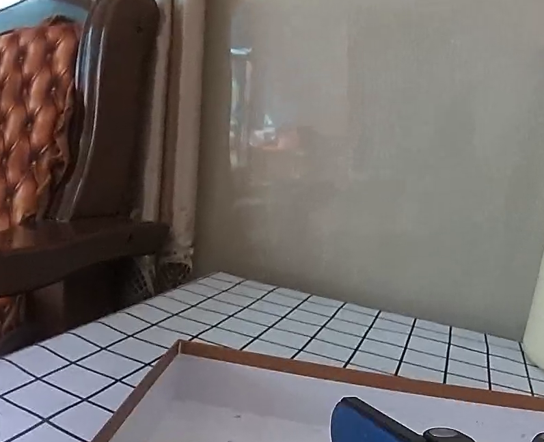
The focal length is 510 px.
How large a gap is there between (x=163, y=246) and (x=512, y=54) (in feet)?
1.845

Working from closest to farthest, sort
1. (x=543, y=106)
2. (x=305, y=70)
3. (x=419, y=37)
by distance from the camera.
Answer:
(x=543, y=106) < (x=419, y=37) < (x=305, y=70)

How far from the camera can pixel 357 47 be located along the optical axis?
665 mm

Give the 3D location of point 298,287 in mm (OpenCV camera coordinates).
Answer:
(38, 93, 718)

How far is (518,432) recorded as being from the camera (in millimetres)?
317

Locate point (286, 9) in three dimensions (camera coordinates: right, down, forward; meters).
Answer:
(0.031, -0.303, 0.695)

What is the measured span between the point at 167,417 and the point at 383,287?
42.4cm

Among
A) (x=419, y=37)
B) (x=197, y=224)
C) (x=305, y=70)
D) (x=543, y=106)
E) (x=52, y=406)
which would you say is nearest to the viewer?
(x=52, y=406)

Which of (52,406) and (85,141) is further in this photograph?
(85,141)

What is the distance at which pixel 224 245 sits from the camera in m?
0.757

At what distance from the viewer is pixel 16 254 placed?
1.451 feet

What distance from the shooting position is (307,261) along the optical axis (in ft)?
2.339

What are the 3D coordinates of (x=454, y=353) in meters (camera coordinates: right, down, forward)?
(0.201, 0.135, 0.515)

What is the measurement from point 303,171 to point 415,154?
0.159 m

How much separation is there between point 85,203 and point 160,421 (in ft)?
1.243

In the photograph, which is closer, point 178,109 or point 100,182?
point 100,182

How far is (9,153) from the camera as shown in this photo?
61.7cm

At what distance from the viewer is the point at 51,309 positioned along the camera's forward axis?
56.2cm

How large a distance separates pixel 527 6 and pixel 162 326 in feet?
1.988

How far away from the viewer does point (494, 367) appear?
489 millimetres

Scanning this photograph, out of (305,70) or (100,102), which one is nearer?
(100,102)

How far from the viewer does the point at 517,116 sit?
0.596 m

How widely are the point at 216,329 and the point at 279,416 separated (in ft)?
0.596
